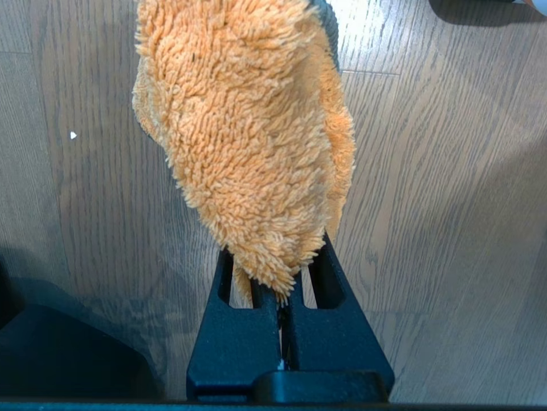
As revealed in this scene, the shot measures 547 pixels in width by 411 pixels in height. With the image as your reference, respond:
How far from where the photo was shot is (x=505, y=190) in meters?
0.45

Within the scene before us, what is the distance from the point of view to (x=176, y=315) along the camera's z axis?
495mm

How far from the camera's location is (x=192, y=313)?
0.49 m

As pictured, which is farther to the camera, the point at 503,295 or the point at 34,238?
the point at 503,295

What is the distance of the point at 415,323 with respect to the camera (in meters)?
0.52

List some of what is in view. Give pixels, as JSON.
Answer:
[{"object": "cloth", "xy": [244, 142]}]

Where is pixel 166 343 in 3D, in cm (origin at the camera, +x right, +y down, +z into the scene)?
(-15.6, 19.8, 51.4)

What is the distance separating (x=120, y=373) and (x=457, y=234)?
0.46 metres

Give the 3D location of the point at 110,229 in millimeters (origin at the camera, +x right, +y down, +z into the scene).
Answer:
(-201, 29, 433)

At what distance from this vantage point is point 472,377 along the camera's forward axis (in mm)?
572

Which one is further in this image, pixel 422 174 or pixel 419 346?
pixel 419 346

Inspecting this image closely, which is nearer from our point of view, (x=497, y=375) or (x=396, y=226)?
(x=396, y=226)

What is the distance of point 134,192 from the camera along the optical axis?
41.4 centimetres

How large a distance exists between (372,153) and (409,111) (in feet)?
0.18

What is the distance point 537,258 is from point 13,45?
0.65 meters

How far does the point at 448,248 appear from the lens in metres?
0.48

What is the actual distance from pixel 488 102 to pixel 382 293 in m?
0.26

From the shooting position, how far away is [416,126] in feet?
1.34
